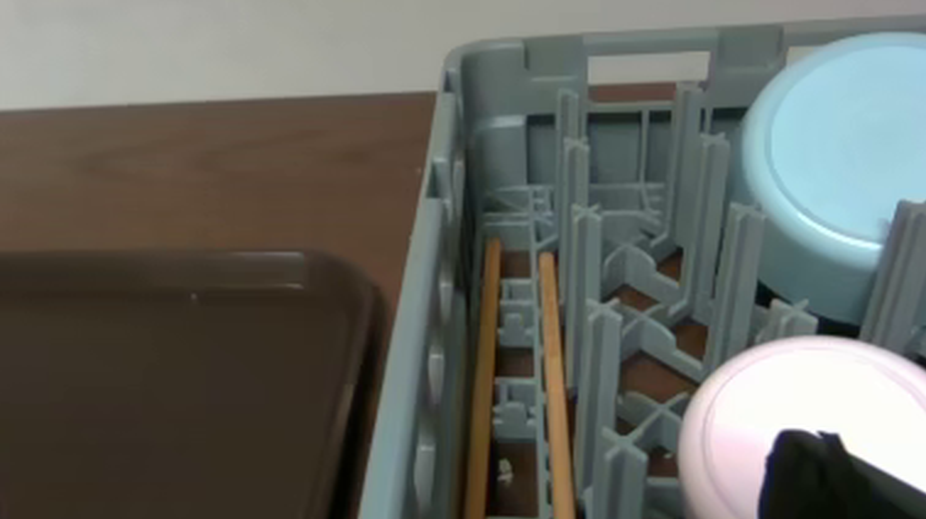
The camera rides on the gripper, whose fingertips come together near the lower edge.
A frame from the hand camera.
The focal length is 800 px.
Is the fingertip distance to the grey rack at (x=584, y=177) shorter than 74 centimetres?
Yes.

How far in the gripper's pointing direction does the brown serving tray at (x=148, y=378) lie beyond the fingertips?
Around 23.2 centimetres.

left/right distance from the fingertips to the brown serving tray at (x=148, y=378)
Left by 9.8 centimetres.

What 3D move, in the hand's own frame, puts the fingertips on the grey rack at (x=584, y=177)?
Right by 10.9 centimetres, down by 7.2 centimetres, forward by 28.7 centimetres.

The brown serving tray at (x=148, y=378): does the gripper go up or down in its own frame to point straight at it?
Down.

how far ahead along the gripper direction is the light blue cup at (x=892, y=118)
Around 21.1 centimetres.

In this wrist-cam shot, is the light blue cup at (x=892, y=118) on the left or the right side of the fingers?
Right.

